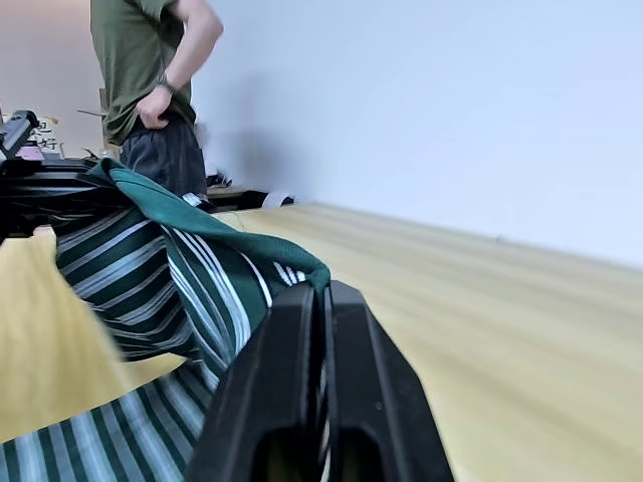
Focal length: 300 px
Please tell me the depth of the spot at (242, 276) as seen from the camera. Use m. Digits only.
0.124
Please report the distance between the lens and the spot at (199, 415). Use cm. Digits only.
25.5
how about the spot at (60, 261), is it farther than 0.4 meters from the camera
nope
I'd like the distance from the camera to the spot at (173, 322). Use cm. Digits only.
23.1
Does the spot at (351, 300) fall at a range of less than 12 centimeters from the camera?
yep
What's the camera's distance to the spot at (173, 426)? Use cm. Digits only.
24.5
